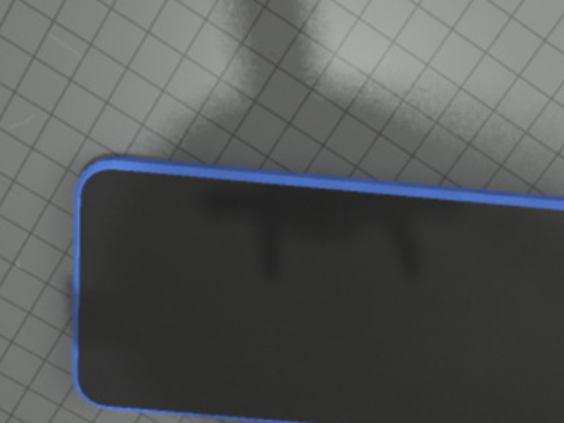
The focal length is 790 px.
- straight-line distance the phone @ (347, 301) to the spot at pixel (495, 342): 4 centimetres
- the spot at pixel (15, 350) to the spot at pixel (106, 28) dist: 10 centimetres
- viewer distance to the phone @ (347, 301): 22 centimetres
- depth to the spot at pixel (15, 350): 24 centimetres
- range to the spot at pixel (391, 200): 21 centimetres
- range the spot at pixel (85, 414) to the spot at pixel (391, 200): 12 centimetres
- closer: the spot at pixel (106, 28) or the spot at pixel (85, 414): the spot at pixel (106, 28)
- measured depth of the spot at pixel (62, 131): 22 centimetres
